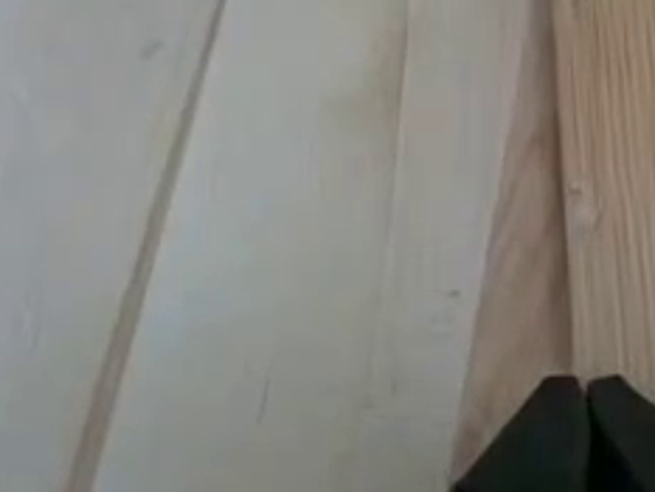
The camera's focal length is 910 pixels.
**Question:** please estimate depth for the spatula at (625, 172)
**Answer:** 11 centimeters

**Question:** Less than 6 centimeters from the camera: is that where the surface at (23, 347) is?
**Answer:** No

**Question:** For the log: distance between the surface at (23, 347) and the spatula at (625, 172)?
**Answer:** 8 centimeters

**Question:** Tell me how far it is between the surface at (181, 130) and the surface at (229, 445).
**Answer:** 4 centimeters

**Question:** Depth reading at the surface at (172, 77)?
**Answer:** 13 centimeters

